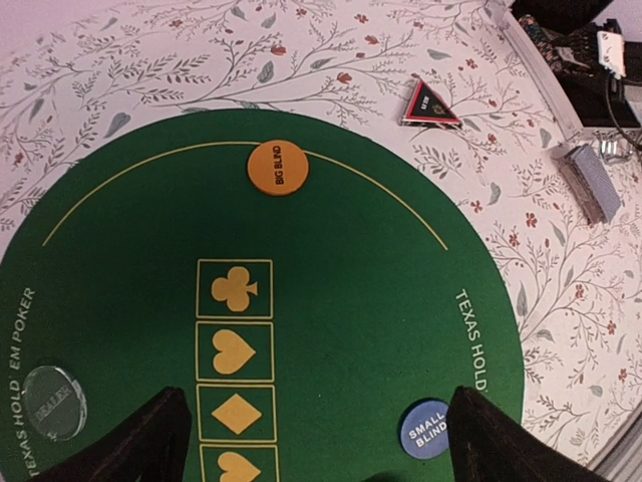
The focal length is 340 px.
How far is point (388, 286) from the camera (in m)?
0.26
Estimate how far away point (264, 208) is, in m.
0.26
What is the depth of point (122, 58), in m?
0.29
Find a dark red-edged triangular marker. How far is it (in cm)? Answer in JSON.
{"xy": [426, 109], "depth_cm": 30.0}
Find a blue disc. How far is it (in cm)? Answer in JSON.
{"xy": [424, 431], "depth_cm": 22.2}
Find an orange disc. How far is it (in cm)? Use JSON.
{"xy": [277, 165], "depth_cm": 26.7}
